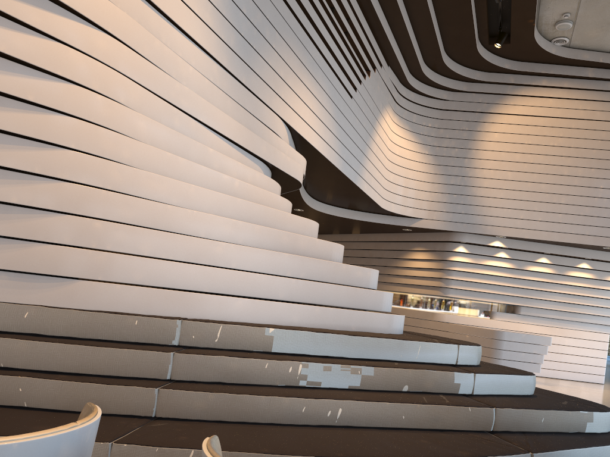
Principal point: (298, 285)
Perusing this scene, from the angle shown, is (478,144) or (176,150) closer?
(176,150)

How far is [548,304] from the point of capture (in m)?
11.0

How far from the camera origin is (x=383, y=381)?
11.7 ft

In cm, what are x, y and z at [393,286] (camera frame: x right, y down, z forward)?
(213, 3, 1182)

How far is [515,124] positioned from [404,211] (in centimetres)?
270

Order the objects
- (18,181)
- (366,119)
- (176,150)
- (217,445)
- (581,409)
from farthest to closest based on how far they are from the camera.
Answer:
(366,119), (581,409), (176,150), (18,181), (217,445)

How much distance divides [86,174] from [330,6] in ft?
15.4

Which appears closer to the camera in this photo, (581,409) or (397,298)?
(581,409)

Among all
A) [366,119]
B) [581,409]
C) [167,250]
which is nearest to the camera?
[167,250]

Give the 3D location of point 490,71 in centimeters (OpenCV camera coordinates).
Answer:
(363, -406, 995)

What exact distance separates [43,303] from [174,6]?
7.09ft

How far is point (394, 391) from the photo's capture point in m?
3.64

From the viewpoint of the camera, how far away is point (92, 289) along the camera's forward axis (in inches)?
120

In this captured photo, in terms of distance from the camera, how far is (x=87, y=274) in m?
3.04

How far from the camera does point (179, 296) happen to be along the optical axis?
10.8ft

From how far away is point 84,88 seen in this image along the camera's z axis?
2.97m

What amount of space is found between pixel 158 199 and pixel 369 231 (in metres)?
8.82

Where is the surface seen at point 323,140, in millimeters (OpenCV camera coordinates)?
(306, -1780, 6459)

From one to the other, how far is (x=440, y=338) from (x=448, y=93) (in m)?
7.23

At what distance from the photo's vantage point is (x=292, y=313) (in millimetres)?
3724

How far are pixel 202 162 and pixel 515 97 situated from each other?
8.27 metres

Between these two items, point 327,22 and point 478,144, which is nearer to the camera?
point 327,22

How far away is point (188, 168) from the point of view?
12.0 ft
